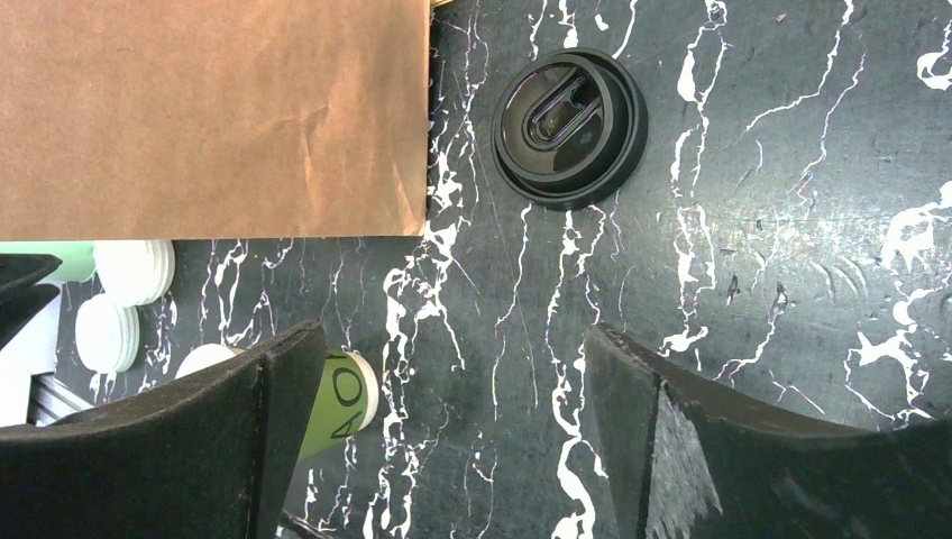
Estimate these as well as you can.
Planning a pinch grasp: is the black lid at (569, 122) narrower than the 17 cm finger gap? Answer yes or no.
yes
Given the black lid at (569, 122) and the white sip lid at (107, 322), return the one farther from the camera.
the white sip lid
